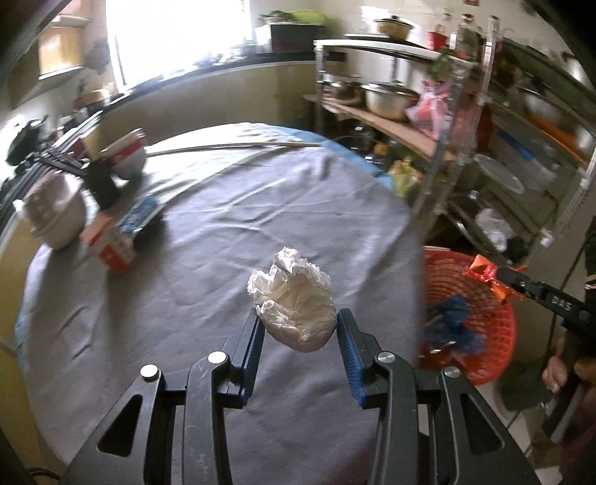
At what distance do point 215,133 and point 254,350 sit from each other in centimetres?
64.2

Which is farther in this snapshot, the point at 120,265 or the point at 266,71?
the point at 266,71

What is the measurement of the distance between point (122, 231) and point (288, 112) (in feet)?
4.894

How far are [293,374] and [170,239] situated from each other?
259mm

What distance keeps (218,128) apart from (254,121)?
3.070ft

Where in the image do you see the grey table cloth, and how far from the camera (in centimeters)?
[223,231], 31.5 centimeters

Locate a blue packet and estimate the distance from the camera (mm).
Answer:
(139,216), 290 mm

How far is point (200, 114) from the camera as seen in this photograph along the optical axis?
1173 mm

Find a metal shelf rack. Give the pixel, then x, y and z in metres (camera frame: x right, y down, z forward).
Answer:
(465, 122), at (0.424, -0.337, 0.387)

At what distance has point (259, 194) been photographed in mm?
365

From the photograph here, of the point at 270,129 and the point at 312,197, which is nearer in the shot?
the point at 312,197

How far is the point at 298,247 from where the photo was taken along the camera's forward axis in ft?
0.968

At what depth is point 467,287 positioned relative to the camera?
0.368 meters

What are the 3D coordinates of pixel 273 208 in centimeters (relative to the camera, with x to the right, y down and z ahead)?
(-3.7, -7.3, 34.3)

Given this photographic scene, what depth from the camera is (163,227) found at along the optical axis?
1.066 ft

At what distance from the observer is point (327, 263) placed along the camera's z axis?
27.8cm

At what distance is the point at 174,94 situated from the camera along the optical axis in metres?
1.006

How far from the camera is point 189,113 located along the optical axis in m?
1.137

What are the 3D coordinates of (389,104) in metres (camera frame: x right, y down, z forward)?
(0.325, -0.537, 0.632)

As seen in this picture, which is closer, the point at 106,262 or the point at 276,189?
the point at 106,262

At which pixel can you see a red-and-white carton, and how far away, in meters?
(111, 246), 0.241 meters

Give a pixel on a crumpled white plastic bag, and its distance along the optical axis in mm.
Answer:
(294,302), 108 mm
